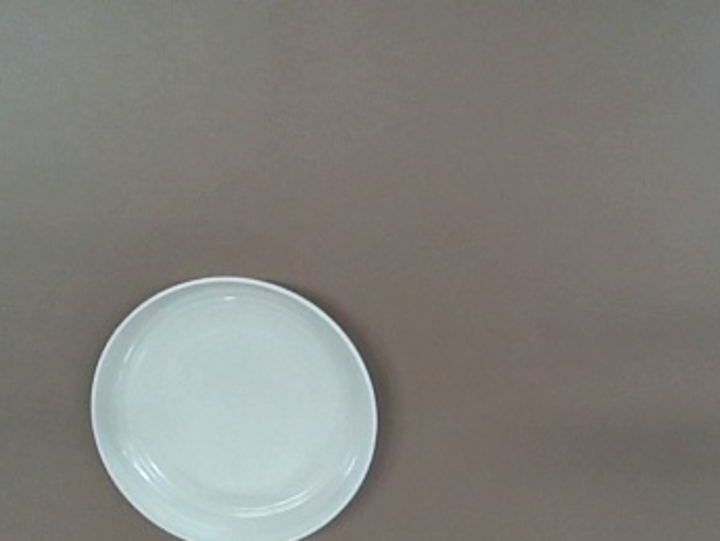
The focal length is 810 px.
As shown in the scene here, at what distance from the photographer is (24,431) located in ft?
1.95

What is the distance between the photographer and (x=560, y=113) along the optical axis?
20.94 inches

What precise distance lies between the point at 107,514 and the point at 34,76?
12.50 inches

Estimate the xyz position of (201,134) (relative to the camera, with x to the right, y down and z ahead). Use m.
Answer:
(-0.106, -0.090, 0.551)

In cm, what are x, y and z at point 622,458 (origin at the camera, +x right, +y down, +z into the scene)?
(18.8, 13.5, 56.5)

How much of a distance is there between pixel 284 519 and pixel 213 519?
53 mm

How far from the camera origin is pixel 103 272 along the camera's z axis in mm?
571

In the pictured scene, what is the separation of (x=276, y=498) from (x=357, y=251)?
0.626 feet

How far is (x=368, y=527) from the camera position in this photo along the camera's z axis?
23.12 inches

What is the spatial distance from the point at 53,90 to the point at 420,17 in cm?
24.9

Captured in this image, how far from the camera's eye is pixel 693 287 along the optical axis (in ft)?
1.78

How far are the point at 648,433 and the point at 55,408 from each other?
428mm

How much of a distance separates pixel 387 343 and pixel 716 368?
23.1cm

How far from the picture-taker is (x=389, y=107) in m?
0.54

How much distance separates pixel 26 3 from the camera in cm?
54.6

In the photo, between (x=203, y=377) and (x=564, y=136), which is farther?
(x=203, y=377)

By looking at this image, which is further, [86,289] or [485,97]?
[86,289]

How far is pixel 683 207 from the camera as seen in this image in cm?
53.5

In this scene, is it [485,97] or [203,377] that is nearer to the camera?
[485,97]

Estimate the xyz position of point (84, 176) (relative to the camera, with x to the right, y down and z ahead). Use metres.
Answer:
(-0.188, -0.063, 0.562)

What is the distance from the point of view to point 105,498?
599mm
